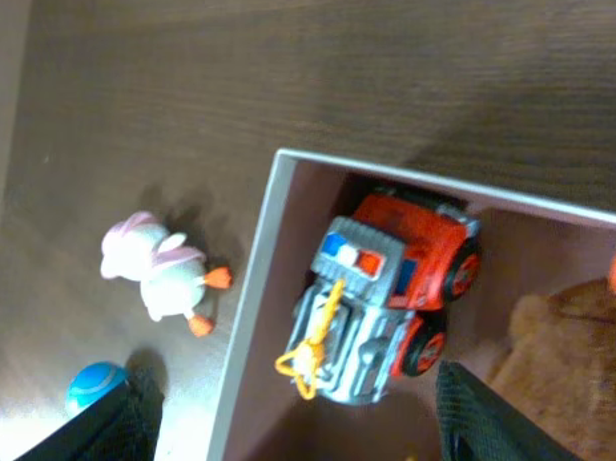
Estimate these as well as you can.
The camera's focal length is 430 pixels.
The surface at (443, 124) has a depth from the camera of two hundred forty-five millimetres.
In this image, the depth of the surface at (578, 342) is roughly one hundred forty-three millimetres.
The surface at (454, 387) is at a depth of eighty-two millimetres.
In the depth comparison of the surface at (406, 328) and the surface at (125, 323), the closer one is the surface at (406, 328).
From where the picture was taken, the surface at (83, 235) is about five hundred seven millimetres away.
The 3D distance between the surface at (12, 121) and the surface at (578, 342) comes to eight hundred twenty-eight millimetres.
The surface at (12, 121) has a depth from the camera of six hundred ninety-two millimetres.
